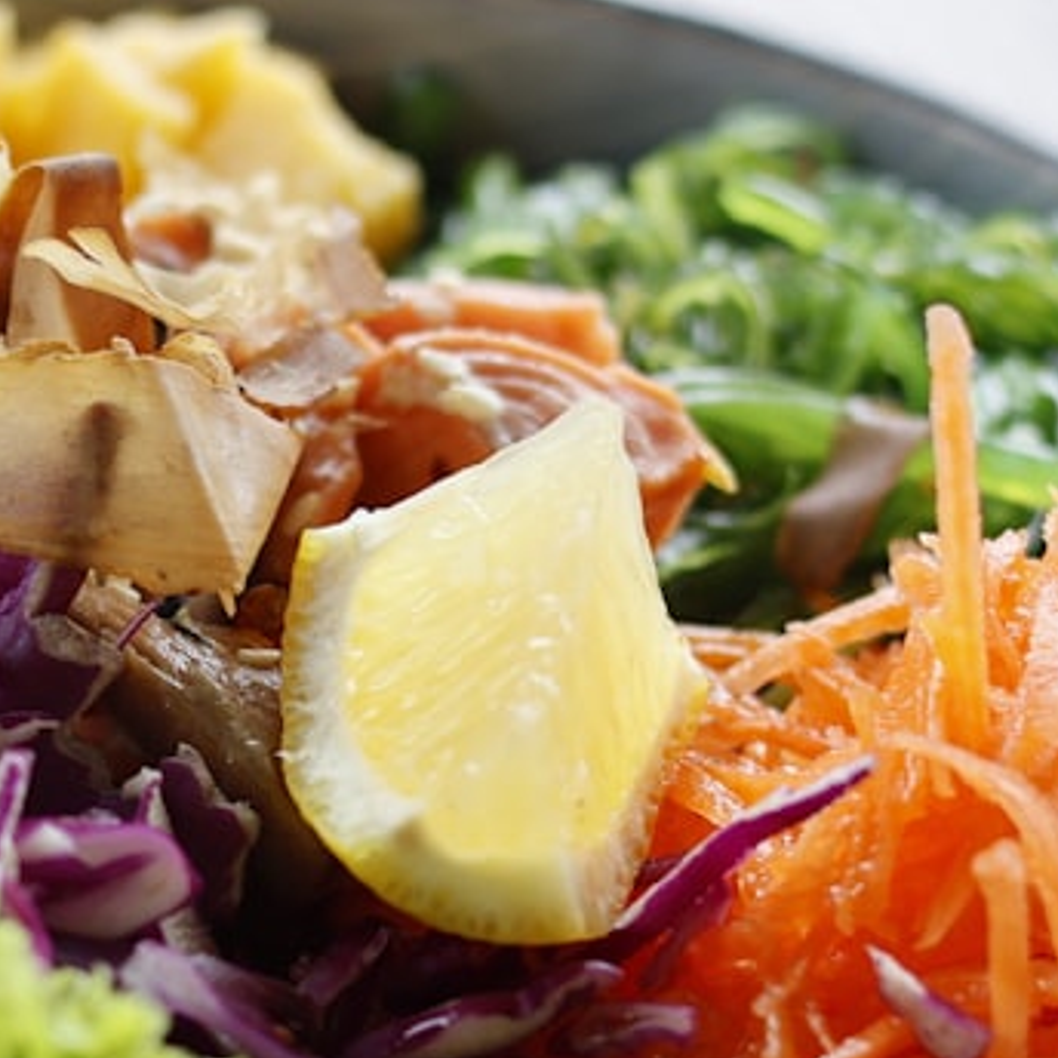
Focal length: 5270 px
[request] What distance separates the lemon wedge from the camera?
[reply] Its depth is about 39.5 cm.
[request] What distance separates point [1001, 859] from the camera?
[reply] Its depth is about 39.0 cm.
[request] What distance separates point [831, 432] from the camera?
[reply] Its depth is about 48.6 cm.
